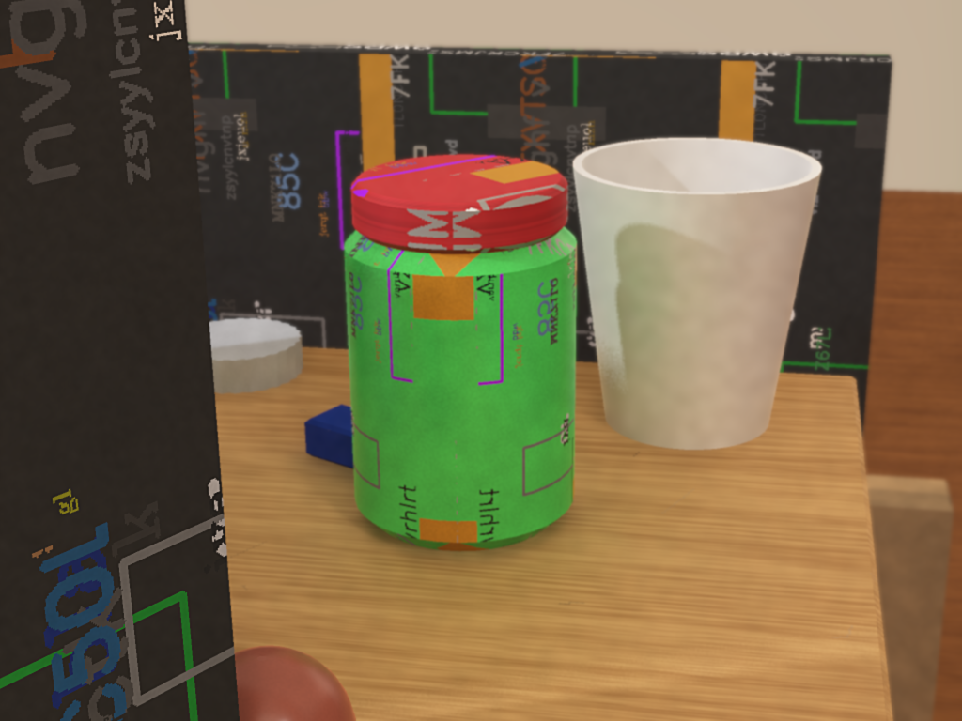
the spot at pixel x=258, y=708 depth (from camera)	331 mm.
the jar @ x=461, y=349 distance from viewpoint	446 mm.
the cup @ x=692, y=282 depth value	515 mm.
